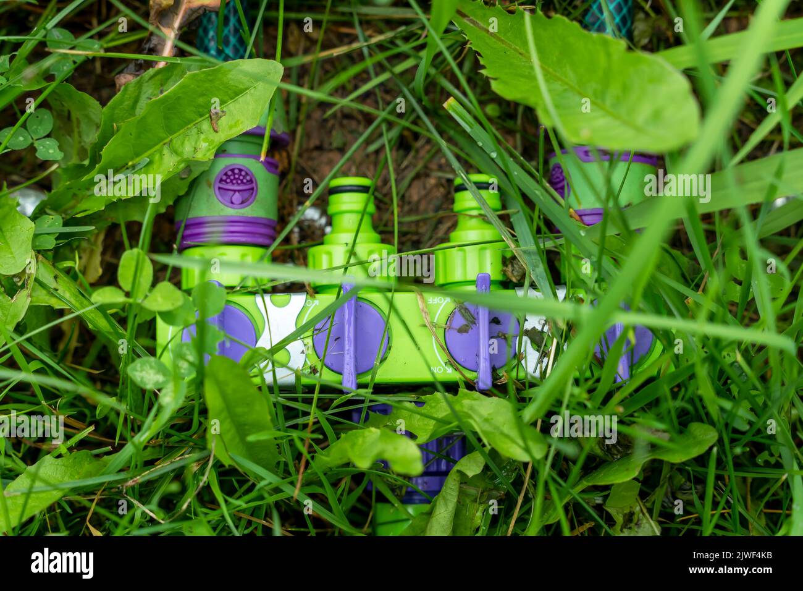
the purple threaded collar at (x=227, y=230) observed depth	34.4 centimetres
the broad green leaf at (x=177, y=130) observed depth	33.2 centimetres
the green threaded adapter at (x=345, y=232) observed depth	34.4 centimetres
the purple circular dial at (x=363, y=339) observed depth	32.8 centimetres
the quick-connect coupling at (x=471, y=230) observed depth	34.2 centimetres
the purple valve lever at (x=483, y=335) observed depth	31.9 centimetres
